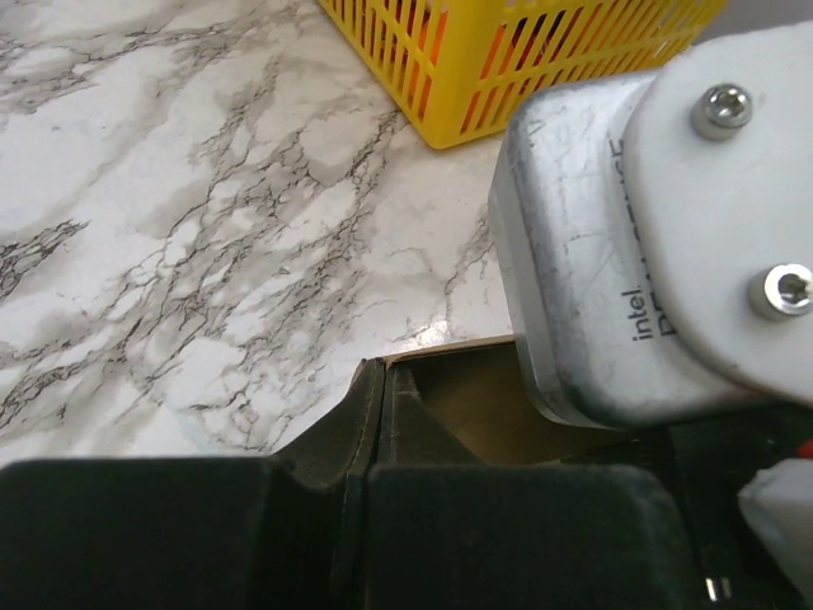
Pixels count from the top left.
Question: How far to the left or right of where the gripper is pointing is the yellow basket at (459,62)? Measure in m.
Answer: Close to 0.035 metres right.

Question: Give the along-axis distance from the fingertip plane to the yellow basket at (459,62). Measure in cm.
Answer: 21.5 centimetres forward.

